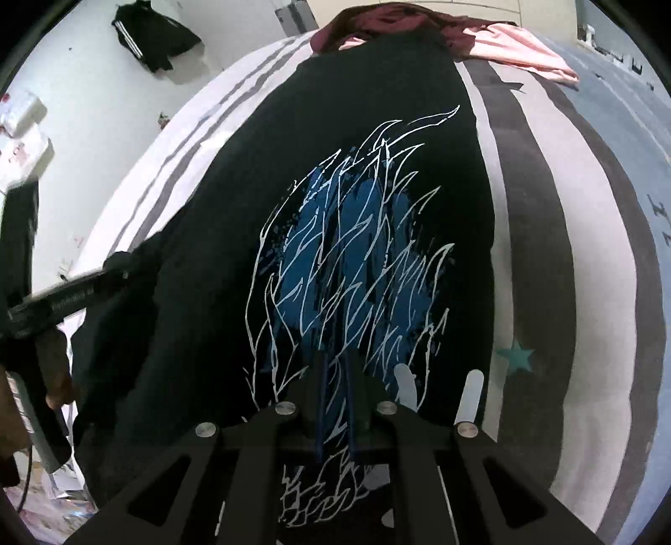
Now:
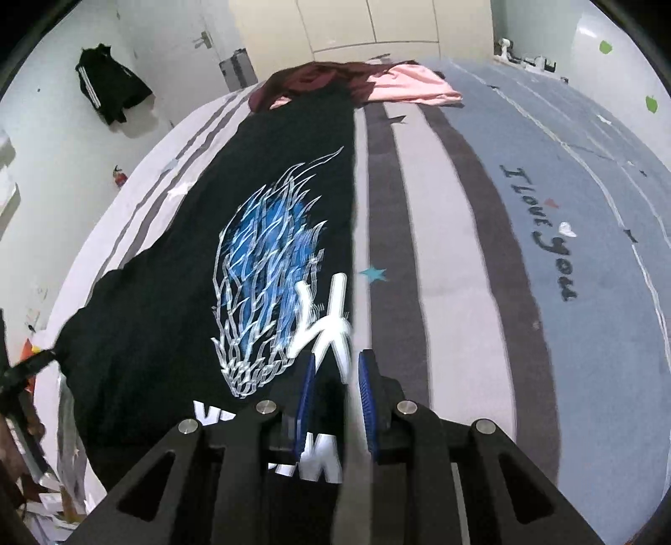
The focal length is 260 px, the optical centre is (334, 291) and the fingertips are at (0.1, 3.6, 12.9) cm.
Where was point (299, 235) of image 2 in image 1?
[402, 262]
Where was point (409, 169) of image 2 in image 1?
[556, 169]
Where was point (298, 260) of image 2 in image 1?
[402, 316]
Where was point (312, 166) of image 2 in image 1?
[416, 127]
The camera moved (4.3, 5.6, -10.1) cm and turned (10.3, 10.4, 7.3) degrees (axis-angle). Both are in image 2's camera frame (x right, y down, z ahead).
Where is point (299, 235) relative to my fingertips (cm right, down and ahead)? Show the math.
Match in image 1: (402, 262)
Lens distortion: small
With the camera's turn undone = (402, 262) rotated by (-10.3, -10.4, -7.3) degrees = (352, 304)
Shift in y = 304 - 235 = 69 px
Pixels from centre = 304 - 291 = 13 px
Depth = (focal length · move down - pixels from centre · move ahead) / shift = (260 · 5.6 - 13 · (-10.1)) / 69 = (1456 - (-131.3)) / 69 = 1587.3 / 69 = 23.0 cm
Right of the camera = (x - centre x) · depth / focal length = (299 - 334) · 23.0 / 260 = -3.1 cm
Down from the camera = (y - centre y) · depth / focal length = (235 - 291) · 23.0 / 260 = -5.0 cm
Offset = (right, down, depth) - fingertips = (-3.1, -5.0, 23.0) - (0.1, 3.6, 12.9) = (-3.2, -8.6, 10.1) cm
Would closing now pinch that exact spot? no
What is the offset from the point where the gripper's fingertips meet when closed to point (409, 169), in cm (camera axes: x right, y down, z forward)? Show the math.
Match in image 1: (556, 169)
Lens distortion: too large to triangulate
Estimated depth ≈ 27.0 cm
Right of the camera ≈ 8.7 cm
Down from the camera ≈ -14.1 cm
Offset = (right, down, depth) - fingertips = (8.7, -14.1, 27.0) - (0.1, 3.6, 12.9) = (8.6, -17.7, 14.1) cm
Would closing now pinch that exact spot? no
